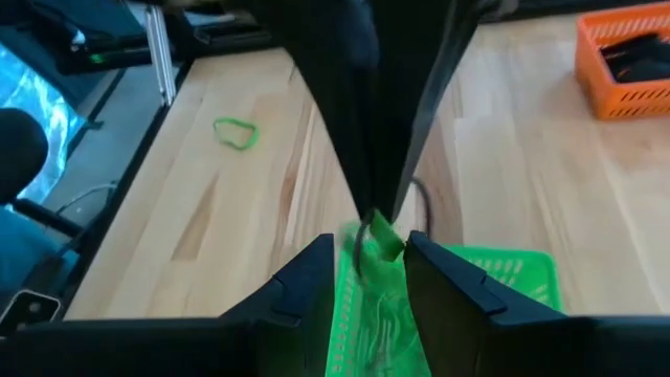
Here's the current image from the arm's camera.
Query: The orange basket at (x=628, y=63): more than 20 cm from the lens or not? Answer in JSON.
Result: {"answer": true}
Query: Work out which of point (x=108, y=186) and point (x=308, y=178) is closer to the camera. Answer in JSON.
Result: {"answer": "point (x=308, y=178)"}
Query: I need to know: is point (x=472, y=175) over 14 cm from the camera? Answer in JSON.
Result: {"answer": true}
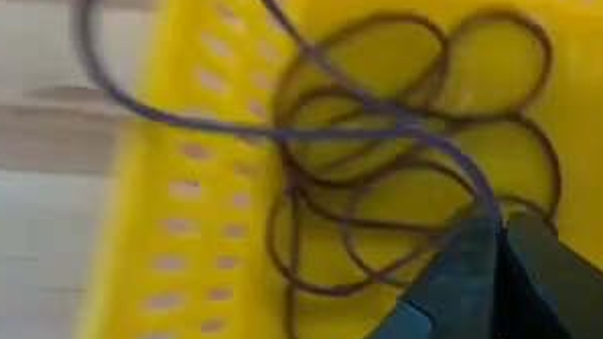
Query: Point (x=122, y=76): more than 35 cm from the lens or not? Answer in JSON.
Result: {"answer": false}
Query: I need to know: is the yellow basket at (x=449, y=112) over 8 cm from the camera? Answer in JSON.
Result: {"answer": true}
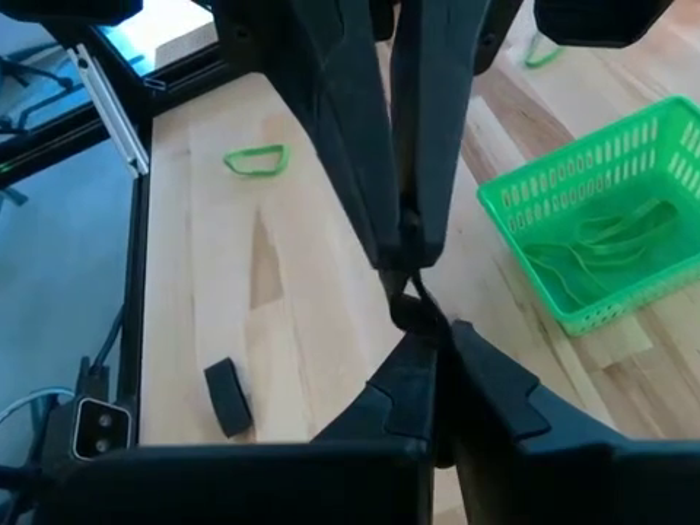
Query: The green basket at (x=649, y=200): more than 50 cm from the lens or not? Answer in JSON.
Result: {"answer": false}
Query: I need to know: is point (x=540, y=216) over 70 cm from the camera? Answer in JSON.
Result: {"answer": false}
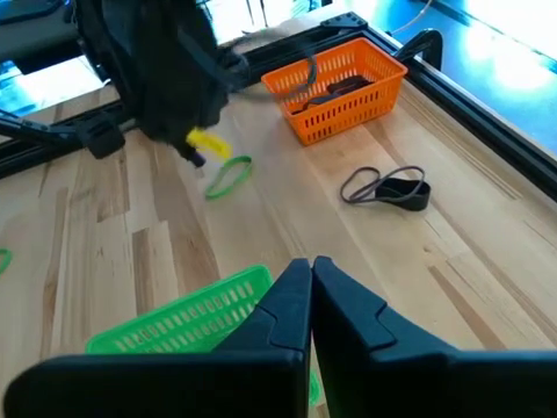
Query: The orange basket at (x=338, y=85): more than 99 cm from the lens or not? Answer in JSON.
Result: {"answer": false}
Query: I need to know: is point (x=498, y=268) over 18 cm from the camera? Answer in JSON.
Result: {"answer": true}
